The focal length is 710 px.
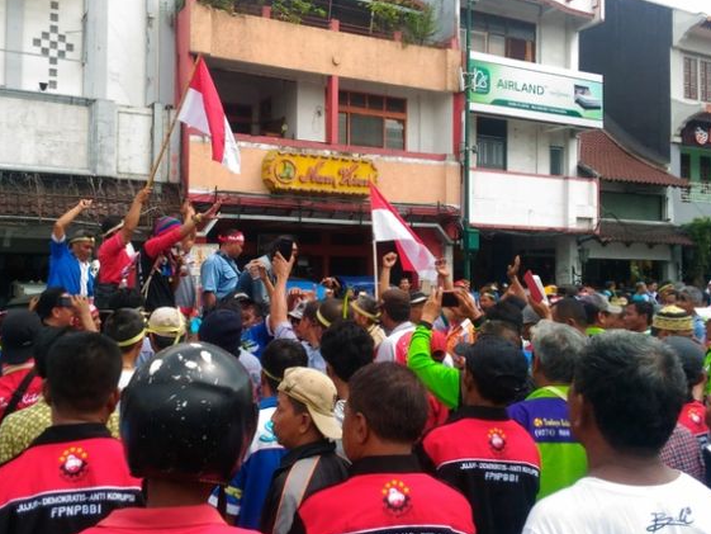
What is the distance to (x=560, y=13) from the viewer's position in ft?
67.8

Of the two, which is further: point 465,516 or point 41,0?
point 41,0

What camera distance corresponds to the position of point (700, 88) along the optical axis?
25.3 meters

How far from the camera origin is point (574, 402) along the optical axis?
2.13m

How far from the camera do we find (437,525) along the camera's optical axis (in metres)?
2.37

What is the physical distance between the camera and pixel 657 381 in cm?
200

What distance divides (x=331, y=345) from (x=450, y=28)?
17.1 m

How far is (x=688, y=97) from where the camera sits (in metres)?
25.0

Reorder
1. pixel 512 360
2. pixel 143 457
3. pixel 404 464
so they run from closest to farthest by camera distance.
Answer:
pixel 143 457
pixel 404 464
pixel 512 360

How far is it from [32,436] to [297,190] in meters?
13.6

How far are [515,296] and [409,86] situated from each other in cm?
1173

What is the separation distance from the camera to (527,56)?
67.7ft

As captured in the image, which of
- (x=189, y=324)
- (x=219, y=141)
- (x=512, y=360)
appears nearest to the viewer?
(x=512, y=360)

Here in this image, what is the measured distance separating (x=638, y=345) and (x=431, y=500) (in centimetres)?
85

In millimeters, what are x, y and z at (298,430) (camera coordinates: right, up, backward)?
(-226, -644, -2770)

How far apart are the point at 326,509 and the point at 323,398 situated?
0.52 meters

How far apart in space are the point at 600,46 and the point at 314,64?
13.4m

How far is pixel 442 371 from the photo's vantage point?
156 inches

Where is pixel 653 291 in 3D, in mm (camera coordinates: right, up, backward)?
(6501, -528, -15903)

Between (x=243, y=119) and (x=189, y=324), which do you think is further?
(x=243, y=119)

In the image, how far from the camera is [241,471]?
3046 millimetres

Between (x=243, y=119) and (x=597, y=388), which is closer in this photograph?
(x=597, y=388)

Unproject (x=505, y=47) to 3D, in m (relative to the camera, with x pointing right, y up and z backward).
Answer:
(4.22, 6.22, -20.33)
